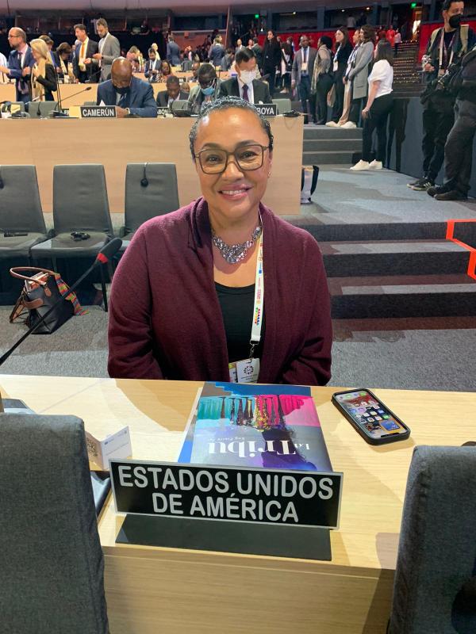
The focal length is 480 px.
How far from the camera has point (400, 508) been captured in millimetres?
792

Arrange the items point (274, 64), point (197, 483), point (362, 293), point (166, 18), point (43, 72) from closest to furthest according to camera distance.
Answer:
1. point (197, 483)
2. point (362, 293)
3. point (43, 72)
4. point (274, 64)
5. point (166, 18)

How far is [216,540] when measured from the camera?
736 mm

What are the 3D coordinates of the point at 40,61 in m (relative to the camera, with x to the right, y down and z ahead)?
(-2.17, -2.81, 5.27)

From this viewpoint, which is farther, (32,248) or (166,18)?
(166,18)

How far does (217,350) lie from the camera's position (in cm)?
131

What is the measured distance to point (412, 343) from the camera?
300 cm

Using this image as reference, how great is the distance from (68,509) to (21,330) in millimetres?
2964

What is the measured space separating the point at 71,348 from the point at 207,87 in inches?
133

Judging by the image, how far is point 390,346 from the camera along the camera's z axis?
297 centimetres

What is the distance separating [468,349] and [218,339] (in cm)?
217

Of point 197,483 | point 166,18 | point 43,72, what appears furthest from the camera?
point 166,18

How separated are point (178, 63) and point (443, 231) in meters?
10.6

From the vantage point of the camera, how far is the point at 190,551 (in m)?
0.72

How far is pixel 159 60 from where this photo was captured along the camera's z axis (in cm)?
1062

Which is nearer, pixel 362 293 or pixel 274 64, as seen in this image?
pixel 362 293

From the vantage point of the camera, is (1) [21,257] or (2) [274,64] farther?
(2) [274,64]

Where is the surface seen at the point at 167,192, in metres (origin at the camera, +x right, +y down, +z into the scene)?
(-0.53, -0.94, 3.60)

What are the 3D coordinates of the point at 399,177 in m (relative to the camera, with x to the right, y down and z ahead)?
(1.92, -1.66, 5.72)

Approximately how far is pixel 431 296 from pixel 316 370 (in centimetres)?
231

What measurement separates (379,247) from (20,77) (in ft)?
17.1

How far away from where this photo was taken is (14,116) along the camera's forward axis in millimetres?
4340

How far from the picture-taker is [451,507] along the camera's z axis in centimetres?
51
